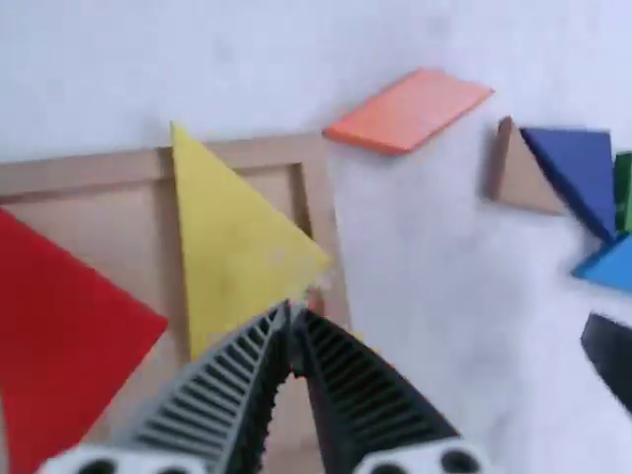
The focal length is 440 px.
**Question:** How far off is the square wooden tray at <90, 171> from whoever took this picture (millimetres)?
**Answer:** 143 millimetres

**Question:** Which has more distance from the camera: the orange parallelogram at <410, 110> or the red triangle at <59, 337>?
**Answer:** The orange parallelogram

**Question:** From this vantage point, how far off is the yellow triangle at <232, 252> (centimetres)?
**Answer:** 15.3 centimetres

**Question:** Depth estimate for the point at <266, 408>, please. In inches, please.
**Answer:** 4.0 inches

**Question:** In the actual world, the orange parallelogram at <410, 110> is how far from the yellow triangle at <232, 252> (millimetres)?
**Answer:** 86 millimetres

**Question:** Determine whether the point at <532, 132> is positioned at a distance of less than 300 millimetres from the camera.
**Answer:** Yes

